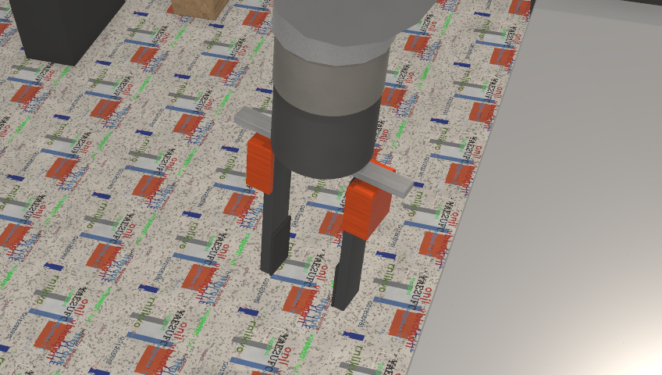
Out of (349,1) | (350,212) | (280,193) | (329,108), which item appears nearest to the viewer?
(349,1)

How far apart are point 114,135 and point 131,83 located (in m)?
0.199

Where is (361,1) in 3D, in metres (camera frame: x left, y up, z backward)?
(-0.015, 0.093, -0.557)

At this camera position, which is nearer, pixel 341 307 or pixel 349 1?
pixel 349 1

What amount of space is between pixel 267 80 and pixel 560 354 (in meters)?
1.874

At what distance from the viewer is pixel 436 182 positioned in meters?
2.516

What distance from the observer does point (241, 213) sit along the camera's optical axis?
2478mm

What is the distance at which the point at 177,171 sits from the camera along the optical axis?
2.589 metres

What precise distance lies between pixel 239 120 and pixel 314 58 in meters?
0.120

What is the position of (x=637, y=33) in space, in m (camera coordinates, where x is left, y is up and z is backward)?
(-0.379, 0.191, -1.374)

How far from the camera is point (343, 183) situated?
8.302ft

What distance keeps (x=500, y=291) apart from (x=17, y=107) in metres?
1.978

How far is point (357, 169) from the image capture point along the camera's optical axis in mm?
674

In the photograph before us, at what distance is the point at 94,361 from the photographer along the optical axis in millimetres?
2202

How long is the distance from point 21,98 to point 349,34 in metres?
2.388

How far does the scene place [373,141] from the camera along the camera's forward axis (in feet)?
2.215

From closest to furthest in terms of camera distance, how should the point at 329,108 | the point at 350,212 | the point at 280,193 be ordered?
the point at 329,108, the point at 350,212, the point at 280,193

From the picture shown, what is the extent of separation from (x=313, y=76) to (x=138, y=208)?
194.3cm

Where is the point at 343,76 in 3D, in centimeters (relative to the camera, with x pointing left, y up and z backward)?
(-0.7, 6.1, -61.2)

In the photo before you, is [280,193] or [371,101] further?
[280,193]

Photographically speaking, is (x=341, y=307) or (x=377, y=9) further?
(x=341, y=307)

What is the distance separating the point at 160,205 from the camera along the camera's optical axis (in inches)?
98.88

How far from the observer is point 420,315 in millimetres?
2241
